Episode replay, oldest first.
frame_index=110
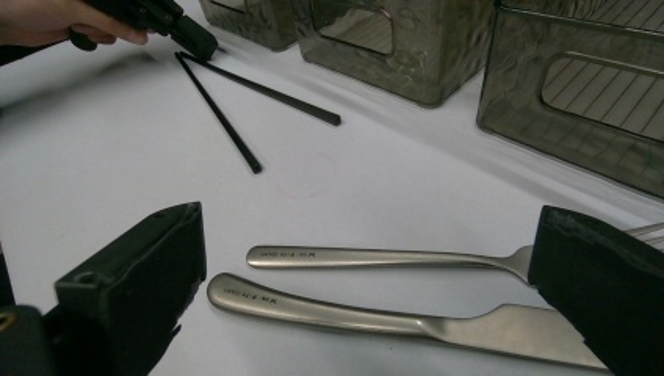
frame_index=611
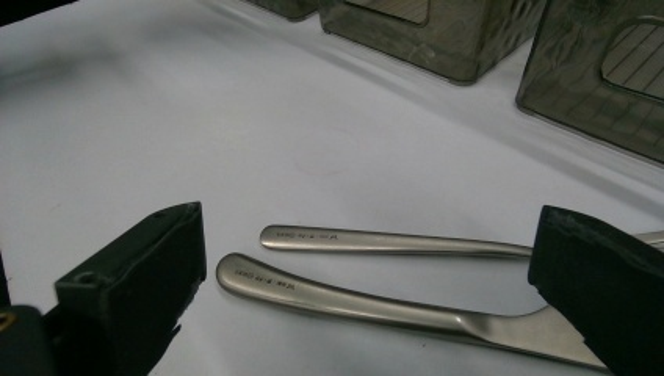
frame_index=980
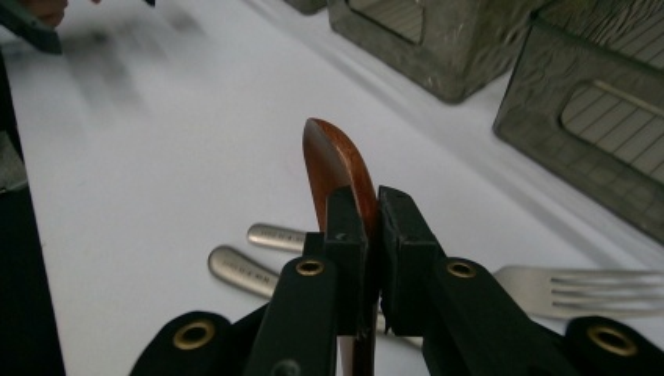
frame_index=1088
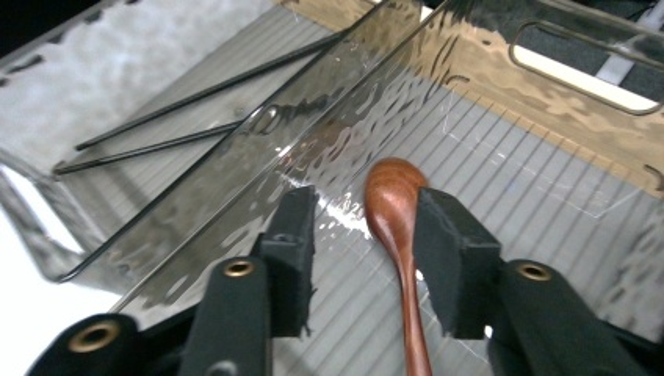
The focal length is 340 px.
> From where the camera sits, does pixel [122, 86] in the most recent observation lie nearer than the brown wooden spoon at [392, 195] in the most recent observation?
No
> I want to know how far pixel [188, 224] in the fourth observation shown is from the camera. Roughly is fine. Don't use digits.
Sixteen centimetres
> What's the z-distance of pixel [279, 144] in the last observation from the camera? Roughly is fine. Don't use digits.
Eighteen centimetres
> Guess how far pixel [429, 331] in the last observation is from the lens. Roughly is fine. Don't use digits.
Eighteen centimetres
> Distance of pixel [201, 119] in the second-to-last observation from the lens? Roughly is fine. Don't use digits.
Twenty-six centimetres
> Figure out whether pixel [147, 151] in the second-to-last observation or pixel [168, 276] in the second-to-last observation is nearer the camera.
Pixel [168, 276] in the second-to-last observation
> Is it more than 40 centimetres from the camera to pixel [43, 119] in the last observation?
No
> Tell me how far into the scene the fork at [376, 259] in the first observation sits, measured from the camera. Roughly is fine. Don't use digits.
Seventeen centimetres
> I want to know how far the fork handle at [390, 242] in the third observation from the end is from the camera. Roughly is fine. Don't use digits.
Fifteen centimetres
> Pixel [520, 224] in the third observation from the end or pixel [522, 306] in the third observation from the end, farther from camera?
Pixel [520, 224] in the third observation from the end
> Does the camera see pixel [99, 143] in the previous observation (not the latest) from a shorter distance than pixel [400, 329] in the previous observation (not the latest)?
No
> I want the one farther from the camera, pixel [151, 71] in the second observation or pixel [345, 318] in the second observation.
Pixel [151, 71] in the second observation
